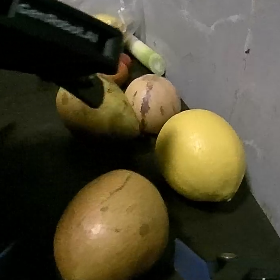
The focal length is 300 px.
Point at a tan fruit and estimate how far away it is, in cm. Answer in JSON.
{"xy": [112, 232], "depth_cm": 13.3}
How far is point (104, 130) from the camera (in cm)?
21.9
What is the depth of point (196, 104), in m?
0.27
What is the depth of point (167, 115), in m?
0.23
